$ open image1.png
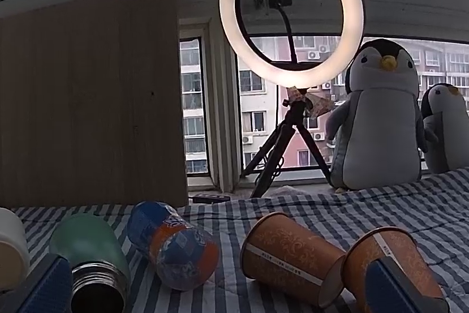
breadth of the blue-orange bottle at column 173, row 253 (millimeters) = 55
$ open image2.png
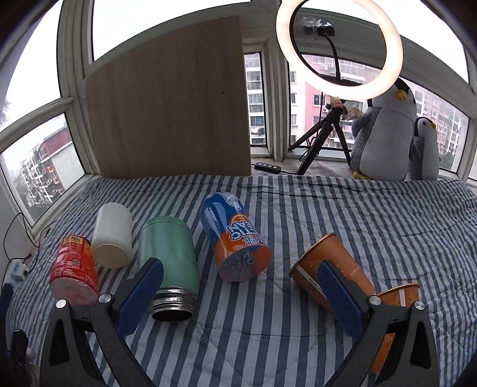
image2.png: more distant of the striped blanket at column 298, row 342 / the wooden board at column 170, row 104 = wooden board
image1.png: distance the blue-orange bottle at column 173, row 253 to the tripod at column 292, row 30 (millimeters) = 452
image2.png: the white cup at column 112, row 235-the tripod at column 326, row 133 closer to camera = white cup
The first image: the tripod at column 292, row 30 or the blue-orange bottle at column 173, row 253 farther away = tripod
